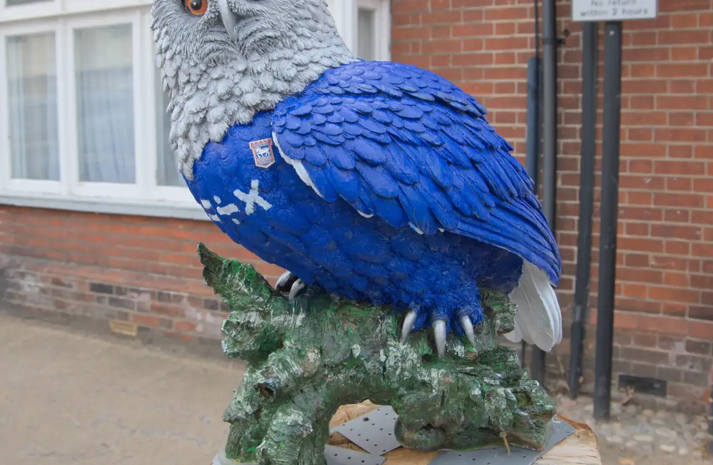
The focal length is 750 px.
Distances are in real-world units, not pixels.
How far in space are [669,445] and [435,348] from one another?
2441 mm

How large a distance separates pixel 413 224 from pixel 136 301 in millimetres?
4210

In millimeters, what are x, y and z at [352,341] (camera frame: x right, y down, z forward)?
(-11, 271, 1878)

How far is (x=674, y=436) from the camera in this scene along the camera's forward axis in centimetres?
385

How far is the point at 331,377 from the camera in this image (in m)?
1.86

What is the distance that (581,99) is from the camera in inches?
160

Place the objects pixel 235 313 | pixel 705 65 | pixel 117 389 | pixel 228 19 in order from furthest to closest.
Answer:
pixel 117 389 > pixel 705 65 > pixel 235 313 > pixel 228 19

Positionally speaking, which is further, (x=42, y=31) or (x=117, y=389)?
(x=42, y=31)

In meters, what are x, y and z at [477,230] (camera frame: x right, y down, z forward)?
(0.29, 0.00, 1.77)

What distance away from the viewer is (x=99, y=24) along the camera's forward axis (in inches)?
214

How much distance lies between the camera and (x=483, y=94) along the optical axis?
14.2 ft

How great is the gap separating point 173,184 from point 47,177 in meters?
1.39

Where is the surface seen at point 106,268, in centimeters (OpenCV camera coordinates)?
(-190, 27, 571)

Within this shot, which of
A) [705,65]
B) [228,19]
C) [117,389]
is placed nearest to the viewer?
[228,19]

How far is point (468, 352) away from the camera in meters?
1.90

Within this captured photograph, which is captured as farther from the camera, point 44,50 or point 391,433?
point 44,50

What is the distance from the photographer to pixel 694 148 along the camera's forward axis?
3.85 metres

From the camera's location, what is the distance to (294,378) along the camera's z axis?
181cm

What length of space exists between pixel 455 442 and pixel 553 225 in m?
2.37

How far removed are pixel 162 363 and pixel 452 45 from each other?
2872mm

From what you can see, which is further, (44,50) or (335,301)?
(44,50)

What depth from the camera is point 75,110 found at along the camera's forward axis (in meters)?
5.70

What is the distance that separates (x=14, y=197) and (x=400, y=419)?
496 cm
